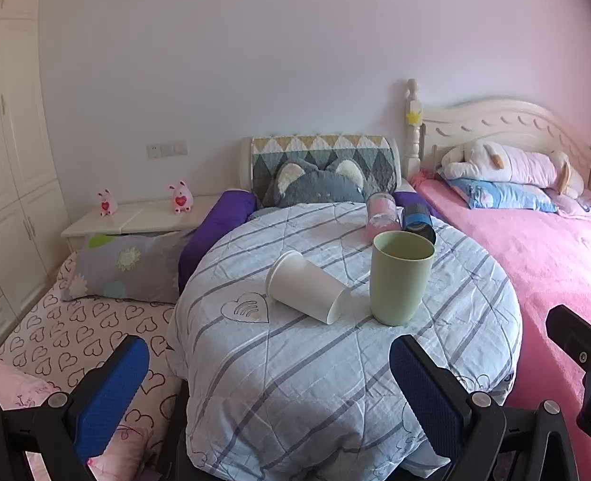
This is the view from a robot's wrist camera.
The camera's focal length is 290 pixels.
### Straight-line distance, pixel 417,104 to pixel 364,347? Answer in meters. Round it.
1.3

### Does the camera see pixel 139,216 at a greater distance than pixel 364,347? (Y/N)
Y

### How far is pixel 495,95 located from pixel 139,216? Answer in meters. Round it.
2.1

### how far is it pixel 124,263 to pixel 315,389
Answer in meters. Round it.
1.1

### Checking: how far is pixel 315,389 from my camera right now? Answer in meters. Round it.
0.3

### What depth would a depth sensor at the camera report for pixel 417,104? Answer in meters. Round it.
1.2

